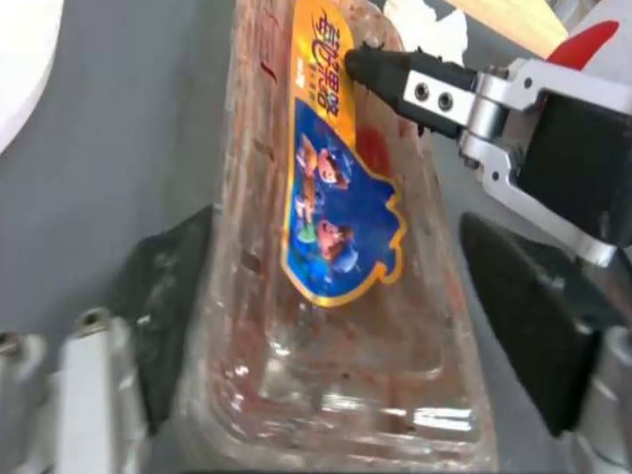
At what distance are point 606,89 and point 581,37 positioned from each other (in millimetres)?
341

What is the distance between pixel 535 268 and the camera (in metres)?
0.096

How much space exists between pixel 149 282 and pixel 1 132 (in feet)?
0.235

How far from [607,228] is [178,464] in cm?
13.4

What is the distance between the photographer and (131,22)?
173mm

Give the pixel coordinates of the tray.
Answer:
(326,299)

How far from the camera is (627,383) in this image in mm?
72

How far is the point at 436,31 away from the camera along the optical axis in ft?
0.934

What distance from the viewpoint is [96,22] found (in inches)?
6.40

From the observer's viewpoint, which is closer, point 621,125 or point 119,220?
point 621,125

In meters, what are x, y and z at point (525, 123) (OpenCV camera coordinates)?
(0.073, -0.030, 0.129)

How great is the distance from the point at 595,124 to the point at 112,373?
133 mm

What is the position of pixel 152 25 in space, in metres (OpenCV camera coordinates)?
(-0.080, -0.078, 0.178)

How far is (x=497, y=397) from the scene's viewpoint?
17.3 cm

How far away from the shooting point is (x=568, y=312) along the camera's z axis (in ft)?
0.277

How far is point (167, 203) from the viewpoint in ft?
0.465

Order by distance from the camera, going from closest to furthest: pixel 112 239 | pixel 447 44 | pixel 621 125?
pixel 621 125 → pixel 112 239 → pixel 447 44

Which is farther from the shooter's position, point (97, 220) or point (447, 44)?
point (447, 44)
